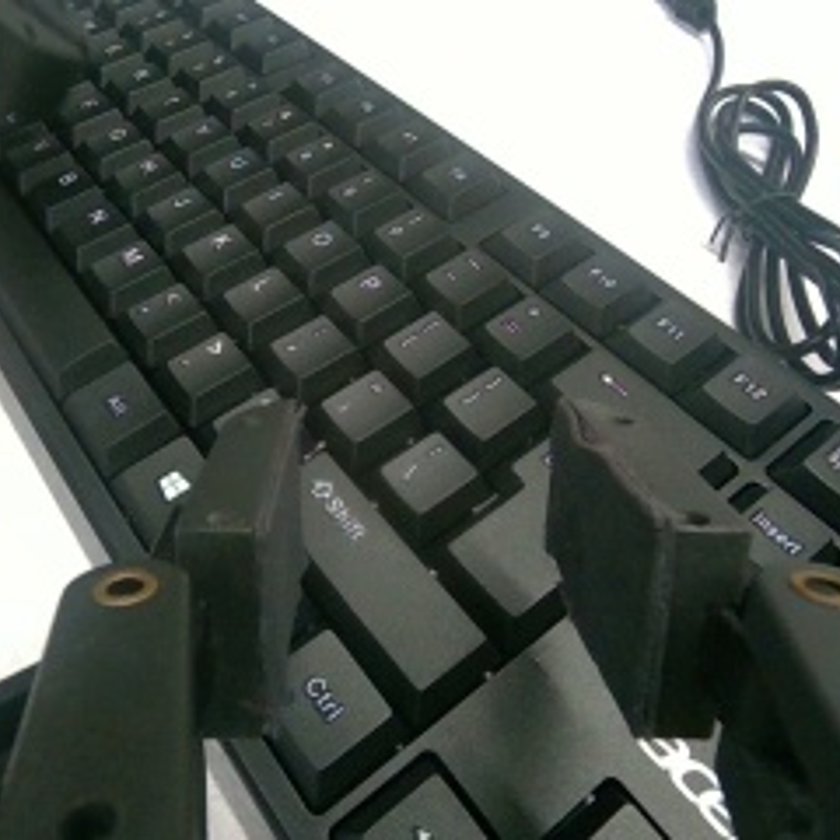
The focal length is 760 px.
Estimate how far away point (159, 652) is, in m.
0.061
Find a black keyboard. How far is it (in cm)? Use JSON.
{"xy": [229, 239], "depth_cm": 17.8}
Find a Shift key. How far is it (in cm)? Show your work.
Position in the image: (414, 638)
Endpoints: (332, 622), (416, 553)
Apparent size = sqrt((416 - 332)**2 + (622 - 553)**2) = 109 px
True size ~ 1.8 cm
Distance = focal length * true size / apparent size = 760 * 1.8 / 109 = 12.6 cm
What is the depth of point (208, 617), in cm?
7.3
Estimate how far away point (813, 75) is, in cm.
25.3
